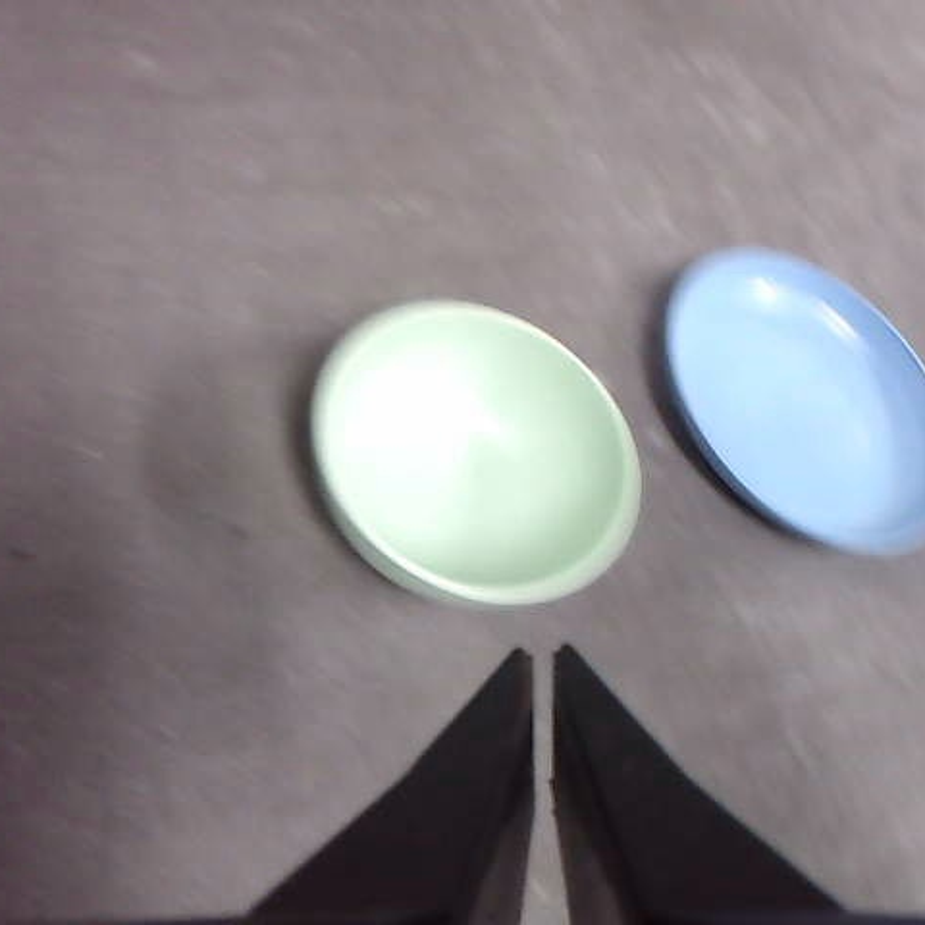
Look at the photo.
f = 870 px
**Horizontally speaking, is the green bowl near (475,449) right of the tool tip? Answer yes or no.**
no

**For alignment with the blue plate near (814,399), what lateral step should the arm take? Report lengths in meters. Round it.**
right by 0.16 m

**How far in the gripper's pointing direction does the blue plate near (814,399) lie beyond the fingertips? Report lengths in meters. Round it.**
0.41 m

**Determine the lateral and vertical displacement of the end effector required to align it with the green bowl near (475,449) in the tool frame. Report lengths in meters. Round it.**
left by 0.03 m, then down by 0.06 m

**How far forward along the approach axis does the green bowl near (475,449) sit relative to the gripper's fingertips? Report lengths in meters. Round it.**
0.27 m

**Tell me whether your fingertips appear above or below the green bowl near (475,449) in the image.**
below

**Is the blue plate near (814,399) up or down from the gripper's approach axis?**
down

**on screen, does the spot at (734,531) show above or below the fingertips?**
above

